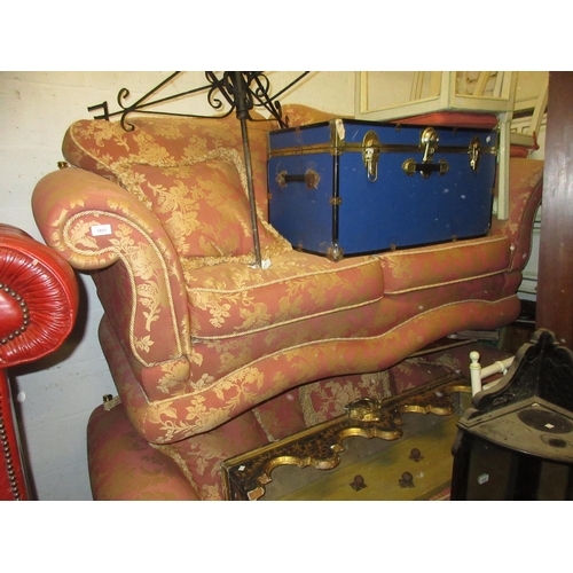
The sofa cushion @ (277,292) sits 5.7 ft from the camera.
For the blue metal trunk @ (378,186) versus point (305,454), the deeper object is the blue metal trunk @ (378,186).
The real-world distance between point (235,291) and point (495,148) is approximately 4.5 ft.
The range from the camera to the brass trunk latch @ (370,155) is 6.5 ft.
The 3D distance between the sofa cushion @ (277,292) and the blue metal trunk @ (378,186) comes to 2.0 ft.
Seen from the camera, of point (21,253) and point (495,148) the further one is point (495,148).
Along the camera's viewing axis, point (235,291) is 5.5 ft out.
